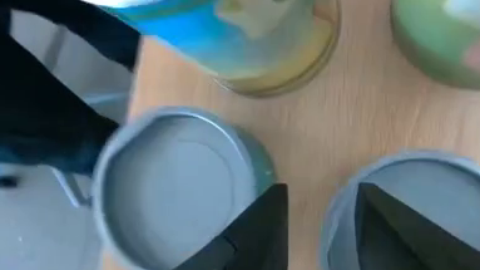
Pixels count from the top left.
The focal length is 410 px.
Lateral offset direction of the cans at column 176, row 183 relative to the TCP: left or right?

left

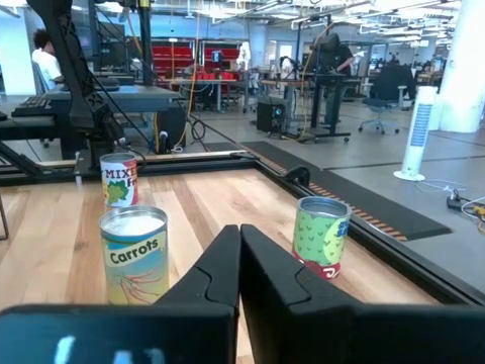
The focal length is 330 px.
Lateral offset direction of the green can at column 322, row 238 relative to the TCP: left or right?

right

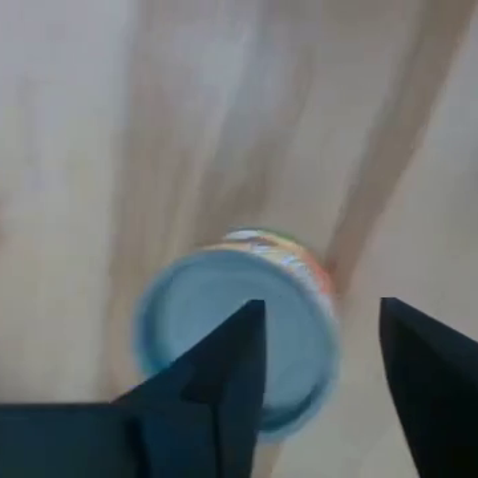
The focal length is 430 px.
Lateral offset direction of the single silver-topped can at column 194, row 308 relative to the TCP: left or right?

left

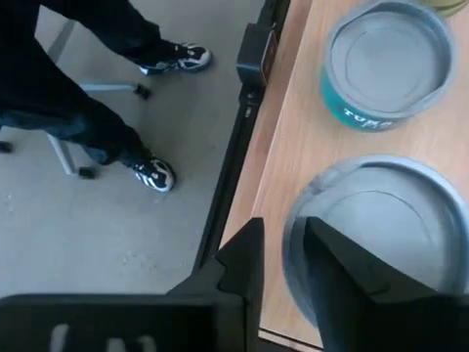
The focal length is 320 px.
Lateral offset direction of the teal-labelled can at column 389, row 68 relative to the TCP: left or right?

right

